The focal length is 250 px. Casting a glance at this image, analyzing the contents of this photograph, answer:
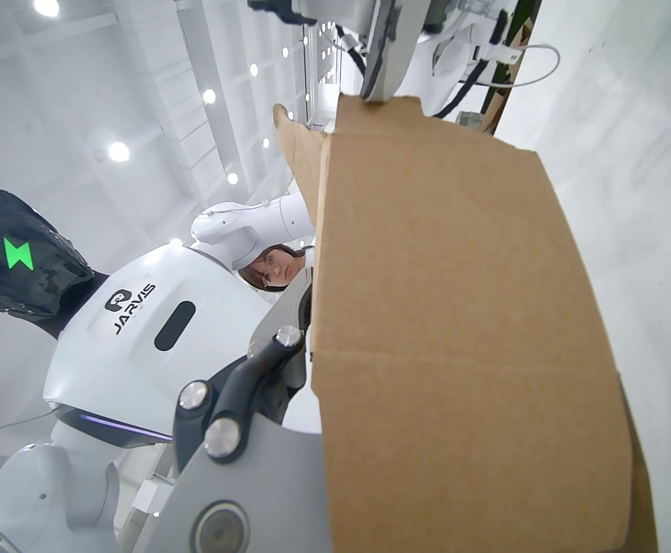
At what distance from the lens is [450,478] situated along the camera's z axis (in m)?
0.04

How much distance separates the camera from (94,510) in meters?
0.27

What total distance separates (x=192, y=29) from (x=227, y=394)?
5.64 m

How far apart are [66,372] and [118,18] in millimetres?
5152

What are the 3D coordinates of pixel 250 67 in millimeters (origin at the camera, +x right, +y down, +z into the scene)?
(-1599, -3894, 4697)

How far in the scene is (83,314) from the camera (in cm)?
30.6

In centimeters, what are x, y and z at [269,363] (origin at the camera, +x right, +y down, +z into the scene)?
(-1.9, 3.0, 7.5)

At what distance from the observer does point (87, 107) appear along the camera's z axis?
2.98 meters

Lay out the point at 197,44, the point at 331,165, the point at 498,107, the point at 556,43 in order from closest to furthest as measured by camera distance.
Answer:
1. the point at 331,165
2. the point at 556,43
3. the point at 498,107
4. the point at 197,44

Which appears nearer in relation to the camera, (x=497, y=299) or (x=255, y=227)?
(x=497, y=299)

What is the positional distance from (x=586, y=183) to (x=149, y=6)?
5.40 m

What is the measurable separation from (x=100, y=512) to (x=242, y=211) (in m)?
0.49

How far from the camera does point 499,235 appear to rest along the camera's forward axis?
6.7 cm

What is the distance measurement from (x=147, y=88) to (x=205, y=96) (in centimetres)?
94.7

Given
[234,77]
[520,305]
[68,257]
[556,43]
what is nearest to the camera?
[520,305]

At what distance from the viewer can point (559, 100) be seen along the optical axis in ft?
0.92

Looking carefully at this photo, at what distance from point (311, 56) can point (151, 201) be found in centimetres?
511.1

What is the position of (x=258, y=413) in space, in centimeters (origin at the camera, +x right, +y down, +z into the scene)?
(-1.9, 3.8, 6.3)

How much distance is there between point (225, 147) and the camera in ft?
15.54

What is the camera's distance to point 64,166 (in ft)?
9.36

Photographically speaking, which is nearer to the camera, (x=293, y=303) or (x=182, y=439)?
(x=182, y=439)

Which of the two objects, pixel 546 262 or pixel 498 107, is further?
pixel 498 107

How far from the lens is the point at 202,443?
5.7 centimetres
